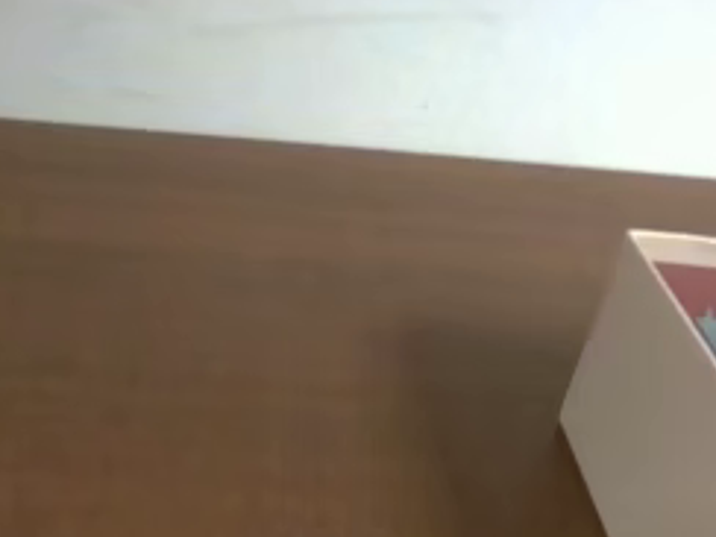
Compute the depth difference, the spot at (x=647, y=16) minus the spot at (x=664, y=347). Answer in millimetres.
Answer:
About 287 millimeters.
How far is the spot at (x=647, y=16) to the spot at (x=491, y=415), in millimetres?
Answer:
About 321 millimeters.
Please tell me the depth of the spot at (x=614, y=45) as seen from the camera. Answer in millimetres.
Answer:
About 621 millimeters.
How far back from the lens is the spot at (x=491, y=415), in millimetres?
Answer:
About 409 millimeters.
